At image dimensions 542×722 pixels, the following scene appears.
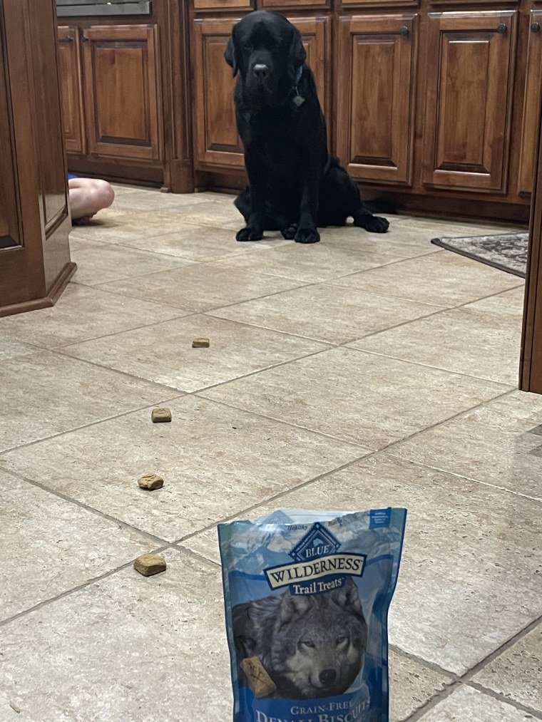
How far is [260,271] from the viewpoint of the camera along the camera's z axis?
9.99 feet

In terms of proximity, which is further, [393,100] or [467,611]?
[393,100]

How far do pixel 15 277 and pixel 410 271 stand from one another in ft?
4.11

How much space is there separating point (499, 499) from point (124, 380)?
35.1 inches

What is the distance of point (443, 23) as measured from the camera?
144 inches

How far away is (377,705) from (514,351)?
154cm

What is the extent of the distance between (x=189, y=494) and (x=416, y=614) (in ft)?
1.49

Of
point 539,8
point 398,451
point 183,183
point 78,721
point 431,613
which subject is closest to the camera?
point 78,721

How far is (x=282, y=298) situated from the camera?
2.71 m

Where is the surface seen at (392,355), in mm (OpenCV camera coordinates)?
(284, -13, 2188)

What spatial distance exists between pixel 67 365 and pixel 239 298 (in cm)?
73

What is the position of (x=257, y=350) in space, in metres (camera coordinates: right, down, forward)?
(-0.03, -0.03, 2.23)

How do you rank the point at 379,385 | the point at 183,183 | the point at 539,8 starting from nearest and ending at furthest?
1. the point at 379,385
2. the point at 539,8
3. the point at 183,183

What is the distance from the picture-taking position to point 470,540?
51.8 inches

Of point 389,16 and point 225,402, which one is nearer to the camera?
point 225,402

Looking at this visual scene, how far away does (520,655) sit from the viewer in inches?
41.7

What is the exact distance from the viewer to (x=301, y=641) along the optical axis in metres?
0.74

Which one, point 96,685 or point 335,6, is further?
point 335,6

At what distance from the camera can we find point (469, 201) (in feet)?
12.8

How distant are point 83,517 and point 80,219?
2.73 m

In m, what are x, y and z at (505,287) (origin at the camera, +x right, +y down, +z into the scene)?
(0.71, -0.22, 2.83)

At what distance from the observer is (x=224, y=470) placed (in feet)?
5.08

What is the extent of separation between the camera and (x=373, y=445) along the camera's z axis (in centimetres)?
166
